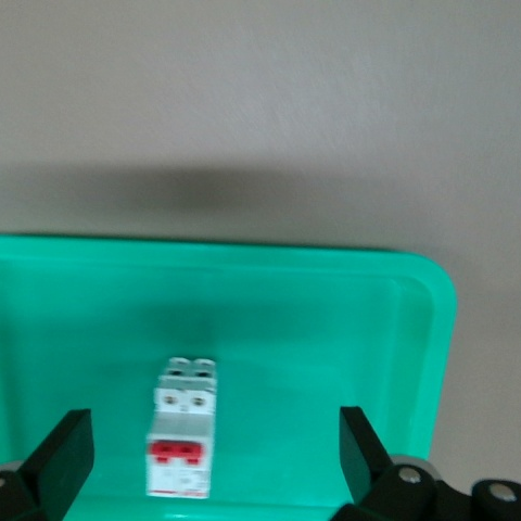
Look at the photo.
Input: With the camera turning rightward, would whatever is at the centre of the current view leave the shot later or earlier than the breaker?
Output: later
Input: Would cropping away the right half of this picture keep the part of the green tray seen at (47,326) in view?
Output: yes
Input: To slide the breaker away from the centre of the photo, which side of it should you push on, left or right?
Output: right
